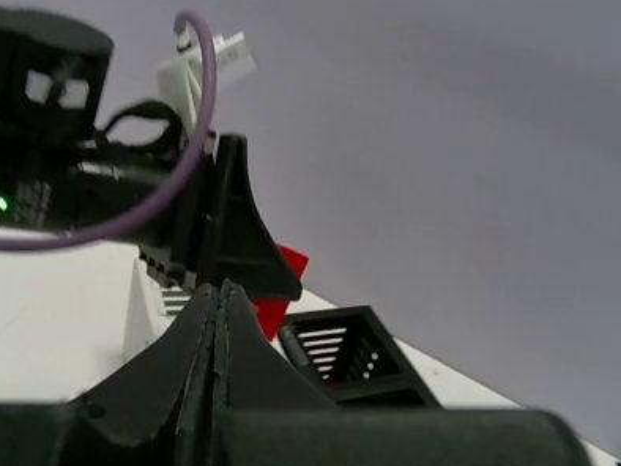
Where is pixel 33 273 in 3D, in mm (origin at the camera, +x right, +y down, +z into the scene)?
(-328, 48, 702)

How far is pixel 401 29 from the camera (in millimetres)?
635

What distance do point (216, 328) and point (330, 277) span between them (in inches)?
26.83

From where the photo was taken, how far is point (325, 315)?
57.3cm

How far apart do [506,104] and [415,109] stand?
0.091 meters

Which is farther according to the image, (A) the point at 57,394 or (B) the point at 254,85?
(B) the point at 254,85

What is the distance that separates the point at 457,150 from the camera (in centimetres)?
65.8

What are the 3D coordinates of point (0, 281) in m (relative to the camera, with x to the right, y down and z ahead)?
(-0.356, 0.055, 0.677)

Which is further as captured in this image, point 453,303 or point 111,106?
point 111,106

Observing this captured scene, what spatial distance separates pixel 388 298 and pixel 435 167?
178 millimetres

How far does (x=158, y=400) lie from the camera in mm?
78

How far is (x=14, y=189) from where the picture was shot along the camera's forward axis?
1.011 feet

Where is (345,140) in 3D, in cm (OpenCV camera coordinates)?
(3.9, -10.5, 70.9)

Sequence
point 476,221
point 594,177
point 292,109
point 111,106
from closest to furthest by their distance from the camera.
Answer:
point 594,177, point 476,221, point 292,109, point 111,106

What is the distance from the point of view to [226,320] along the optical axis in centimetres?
11.8

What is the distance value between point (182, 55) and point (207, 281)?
132 millimetres

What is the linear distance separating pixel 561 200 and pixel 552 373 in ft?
0.665

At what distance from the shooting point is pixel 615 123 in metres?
0.586

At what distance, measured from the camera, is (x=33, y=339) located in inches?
24.48

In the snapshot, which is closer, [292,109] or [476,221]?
[476,221]

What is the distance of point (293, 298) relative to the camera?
16.22 inches

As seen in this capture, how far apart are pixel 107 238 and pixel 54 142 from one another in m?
0.059

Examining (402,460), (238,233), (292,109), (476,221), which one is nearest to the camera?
(402,460)
